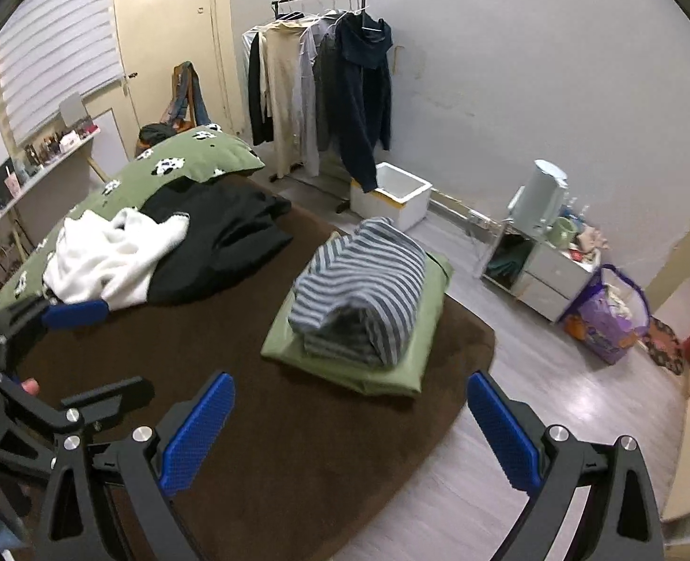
Estimate the camera's range to the striped shirt located at (364, 296). Answer in centimetres. A rough figure will do. Tell me briefly. I'd estimate 42 cm.
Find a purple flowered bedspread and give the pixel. This photo doesn't show any purple flowered bedspread.
